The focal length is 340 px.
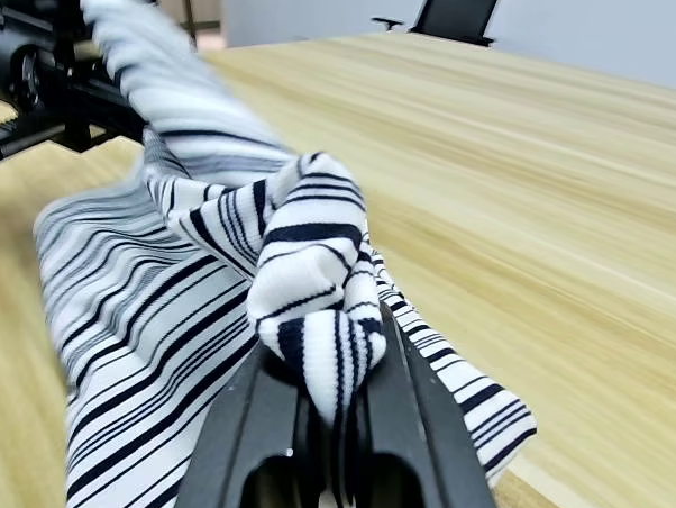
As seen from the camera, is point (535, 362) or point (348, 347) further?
point (535, 362)

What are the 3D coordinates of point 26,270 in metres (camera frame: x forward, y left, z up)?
(0.194, 0.178, -0.009)

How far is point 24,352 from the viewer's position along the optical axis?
150mm

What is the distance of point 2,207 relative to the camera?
0.243 metres

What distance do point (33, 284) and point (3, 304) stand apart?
0.62 inches

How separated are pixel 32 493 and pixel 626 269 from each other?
0.322 metres

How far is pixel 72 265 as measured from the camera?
0.187 meters

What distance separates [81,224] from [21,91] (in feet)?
0.245

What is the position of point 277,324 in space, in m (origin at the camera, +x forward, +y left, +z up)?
(0.064, 0.011, -0.013)

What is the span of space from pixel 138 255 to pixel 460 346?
179 millimetres

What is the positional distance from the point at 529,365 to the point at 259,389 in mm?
148

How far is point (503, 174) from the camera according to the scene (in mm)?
328

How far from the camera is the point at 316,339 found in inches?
2.42

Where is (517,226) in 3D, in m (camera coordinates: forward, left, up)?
(0.257, -0.134, 0.020)

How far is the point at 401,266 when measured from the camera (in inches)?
8.40

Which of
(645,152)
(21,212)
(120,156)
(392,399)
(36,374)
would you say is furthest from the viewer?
(645,152)

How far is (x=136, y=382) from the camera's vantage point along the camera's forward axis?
13.6cm

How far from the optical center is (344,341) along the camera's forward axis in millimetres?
62

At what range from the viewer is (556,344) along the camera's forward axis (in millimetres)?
171

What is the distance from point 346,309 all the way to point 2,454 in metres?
0.146

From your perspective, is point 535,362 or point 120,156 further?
point 120,156

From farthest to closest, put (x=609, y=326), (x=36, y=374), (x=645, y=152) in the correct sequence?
(x=645, y=152) > (x=609, y=326) > (x=36, y=374)

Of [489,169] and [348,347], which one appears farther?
[489,169]
